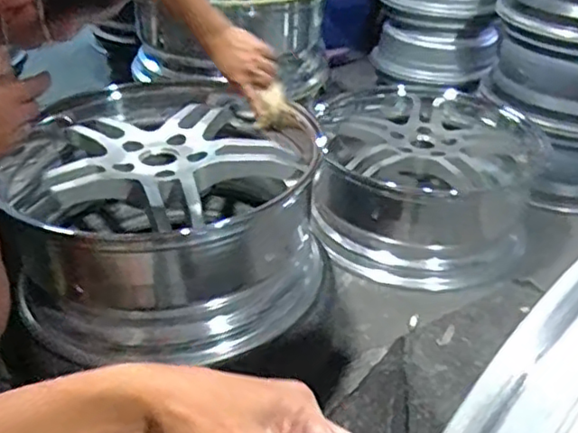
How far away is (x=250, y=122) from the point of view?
1121 millimetres

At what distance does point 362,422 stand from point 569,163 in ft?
2.559

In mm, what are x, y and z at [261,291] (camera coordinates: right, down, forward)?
(-38, 104, 876)

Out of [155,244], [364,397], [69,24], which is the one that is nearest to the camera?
[69,24]

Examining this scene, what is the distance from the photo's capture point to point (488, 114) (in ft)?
4.536

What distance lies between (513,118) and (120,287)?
879mm

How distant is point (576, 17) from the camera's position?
144.2cm

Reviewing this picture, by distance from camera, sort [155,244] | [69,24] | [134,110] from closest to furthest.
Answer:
[69,24]
[155,244]
[134,110]

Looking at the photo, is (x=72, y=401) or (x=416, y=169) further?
(x=416, y=169)

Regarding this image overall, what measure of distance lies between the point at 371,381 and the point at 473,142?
0.598m

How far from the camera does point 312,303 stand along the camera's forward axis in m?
0.952

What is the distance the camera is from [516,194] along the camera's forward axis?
1.205 m

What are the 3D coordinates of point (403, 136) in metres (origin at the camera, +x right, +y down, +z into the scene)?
(0.246, -0.172, 1.383)

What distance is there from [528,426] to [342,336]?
72.3 cm

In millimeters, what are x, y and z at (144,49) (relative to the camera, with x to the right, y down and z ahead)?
(-369, -429, 1615)

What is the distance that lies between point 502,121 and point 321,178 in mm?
384

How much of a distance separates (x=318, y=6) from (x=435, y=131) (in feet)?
1.322

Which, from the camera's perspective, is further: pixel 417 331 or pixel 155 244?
pixel 417 331

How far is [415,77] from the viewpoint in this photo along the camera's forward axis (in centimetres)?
177.2

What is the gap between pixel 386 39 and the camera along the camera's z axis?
1894 mm

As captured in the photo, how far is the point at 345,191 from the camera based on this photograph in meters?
1.350

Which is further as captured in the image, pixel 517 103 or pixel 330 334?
pixel 517 103

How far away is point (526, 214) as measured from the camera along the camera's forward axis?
1.215 meters
